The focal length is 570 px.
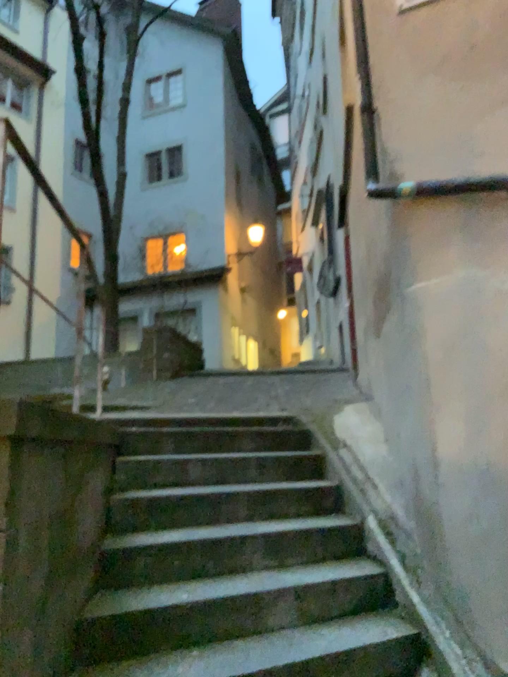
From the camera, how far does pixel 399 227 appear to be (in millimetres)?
2982

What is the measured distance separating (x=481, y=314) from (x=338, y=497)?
57.8 inches

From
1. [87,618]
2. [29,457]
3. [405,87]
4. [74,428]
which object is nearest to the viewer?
[29,457]

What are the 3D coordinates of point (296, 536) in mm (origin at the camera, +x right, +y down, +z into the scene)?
(227, 1075, 2955)

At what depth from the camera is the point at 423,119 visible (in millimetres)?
2840

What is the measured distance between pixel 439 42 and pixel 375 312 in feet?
5.71

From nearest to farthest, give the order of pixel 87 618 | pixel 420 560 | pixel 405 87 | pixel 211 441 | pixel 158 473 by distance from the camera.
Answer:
pixel 87 618 < pixel 420 560 < pixel 405 87 < pixel 158 473 < pixel 211 441

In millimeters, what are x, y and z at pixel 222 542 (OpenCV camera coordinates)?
(-152, 1044, 2797)

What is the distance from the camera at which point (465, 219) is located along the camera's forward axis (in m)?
2.65

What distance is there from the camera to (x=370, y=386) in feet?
14.5

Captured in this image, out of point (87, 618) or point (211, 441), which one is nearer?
point (87, 618)

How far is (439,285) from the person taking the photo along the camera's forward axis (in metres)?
2.68

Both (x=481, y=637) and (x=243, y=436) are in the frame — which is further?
(x=243, y=436)

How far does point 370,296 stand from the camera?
4.01 meters

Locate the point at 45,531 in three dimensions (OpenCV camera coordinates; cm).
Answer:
(-62, 60, 169)

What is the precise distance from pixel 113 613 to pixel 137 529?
1.98 feet

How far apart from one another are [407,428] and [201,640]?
1.37 m

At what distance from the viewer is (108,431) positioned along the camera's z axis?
2707 mm

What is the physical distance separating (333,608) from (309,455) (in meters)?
1.32

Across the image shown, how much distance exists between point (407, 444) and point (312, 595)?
2.81ft

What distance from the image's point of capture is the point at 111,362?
13.0ft

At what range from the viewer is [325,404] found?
4535 millimetres
